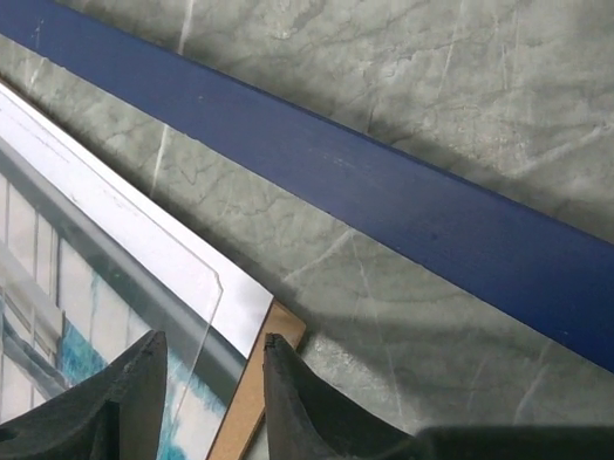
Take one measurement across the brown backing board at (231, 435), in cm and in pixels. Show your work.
Real span ≈ 1.4 cm
Edge pixels: (217, 429), (251, 445)
Apparent span = √((251 − 217)² + (445 − 429)²) = 38 px
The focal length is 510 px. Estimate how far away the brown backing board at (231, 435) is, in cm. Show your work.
Distance from the camera = focal length × real span ÷ apparent span = 510 × 1.4 ÷ 38 = 18.8 cm
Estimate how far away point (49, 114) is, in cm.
23.6
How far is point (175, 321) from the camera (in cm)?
19.4
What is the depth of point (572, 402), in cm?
11.5
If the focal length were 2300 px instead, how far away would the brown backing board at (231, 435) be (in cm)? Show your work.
Distance from the camera = focal length × real span ÷ apparent span = 2300 × 1.4 ÷ 38 = 84.7 cm
